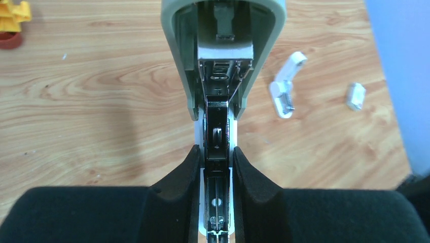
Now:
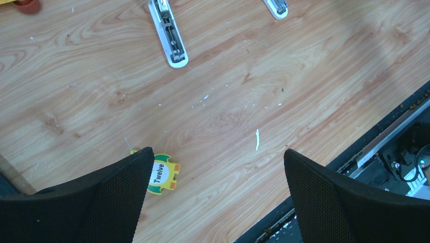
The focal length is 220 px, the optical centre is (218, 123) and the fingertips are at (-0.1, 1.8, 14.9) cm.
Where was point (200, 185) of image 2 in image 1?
out of view
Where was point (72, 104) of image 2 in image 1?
[19, 178]
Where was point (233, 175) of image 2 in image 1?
out of view
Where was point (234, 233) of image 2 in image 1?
out of view
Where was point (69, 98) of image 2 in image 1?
[18, 170]
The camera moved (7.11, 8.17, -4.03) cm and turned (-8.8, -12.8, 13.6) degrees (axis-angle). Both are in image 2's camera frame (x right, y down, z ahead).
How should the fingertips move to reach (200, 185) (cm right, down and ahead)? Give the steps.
Match in image 1: out of view, so can't triangulate
Depth ≈ 32.8 cm
Right of the camera = (x − centre x) × depth / focal length = (200 − 218) × 32.8 / 220 = -2.7 cm
Down from the camera = (y − centre y) × depth / focal length = (185 − 123) × 32.8 / 220 = 9.2 cm
Offset = (right, down, depth) − fingertips = (-2.7, 9.2, 32.8) − (-0.1, 1.8, 14.9) = (-2.6, 7.4, 17.9) cm
If I closed now, would that point be between the fingertips? no
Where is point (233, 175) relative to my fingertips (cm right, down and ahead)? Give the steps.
Match in image 1: out of view, so can't triangulate
Depth ≈ 34.1 cm
Right of the camera = (x − centre x) × depth / focal length = (233 − 218) × 34.1 / 220 = 2.3 cm
Down from the camera = (y − centre y) × depth / focal length = (175 − 123) × 34.1 / 220 = 8.1 cm
Offset = (right, down, depth) − fingertips = (2.3, 8.1, 34.1) − (-0.1, 1.8, 14.9) = (2.4, 6.3, 19.2) cm
If I closed now, would that point be between the fingertips? no
